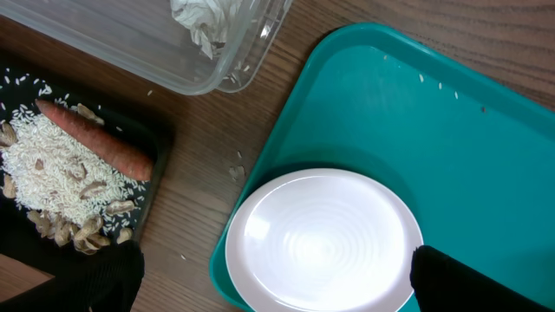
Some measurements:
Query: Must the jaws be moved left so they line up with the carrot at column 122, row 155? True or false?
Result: True
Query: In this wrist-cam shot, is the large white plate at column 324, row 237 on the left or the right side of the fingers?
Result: Right
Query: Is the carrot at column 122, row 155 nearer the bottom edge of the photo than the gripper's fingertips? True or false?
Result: False
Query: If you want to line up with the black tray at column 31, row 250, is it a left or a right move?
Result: Left
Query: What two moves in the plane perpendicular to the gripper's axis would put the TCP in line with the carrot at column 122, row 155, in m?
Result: Left by 0.139 m; down by 0.037 m
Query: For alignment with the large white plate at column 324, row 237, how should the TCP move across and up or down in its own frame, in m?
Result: Right by 0.047 m; down by 0.126 m
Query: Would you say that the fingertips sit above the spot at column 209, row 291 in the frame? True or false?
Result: True
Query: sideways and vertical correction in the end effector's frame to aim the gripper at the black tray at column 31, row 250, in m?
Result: Left by 0.271 m; down by 0.154 m
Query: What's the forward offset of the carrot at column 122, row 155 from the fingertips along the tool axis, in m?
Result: 0.154 m
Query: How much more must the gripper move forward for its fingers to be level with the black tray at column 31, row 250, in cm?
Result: 15.8 cm
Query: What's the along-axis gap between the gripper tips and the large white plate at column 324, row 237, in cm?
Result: 15.0 cm
